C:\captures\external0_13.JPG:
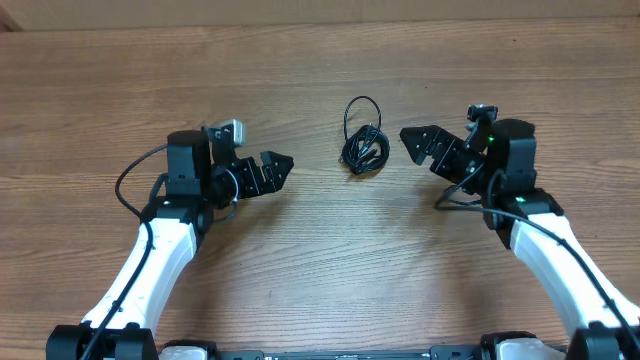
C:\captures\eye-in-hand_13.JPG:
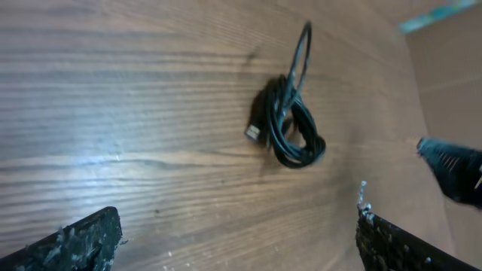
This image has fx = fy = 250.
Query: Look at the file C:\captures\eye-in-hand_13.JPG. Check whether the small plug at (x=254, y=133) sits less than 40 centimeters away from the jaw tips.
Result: yes
